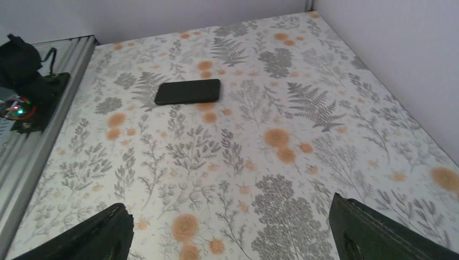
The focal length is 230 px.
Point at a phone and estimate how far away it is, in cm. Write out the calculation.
Location: (195, 91)
Opposite edges: (156, 94), (219, 90)
Size in pixels = sqrt((219 - 156)^2 + (94 - 90)^2) = 63 px
Real size: about 14.5 cm
Distance from the camera = focal length * real size / size in pixels = 230 * 14.5 / 63 = 52.9 cm
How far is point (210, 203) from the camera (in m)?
0.363
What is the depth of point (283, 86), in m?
0.523
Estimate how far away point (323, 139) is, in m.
0.421
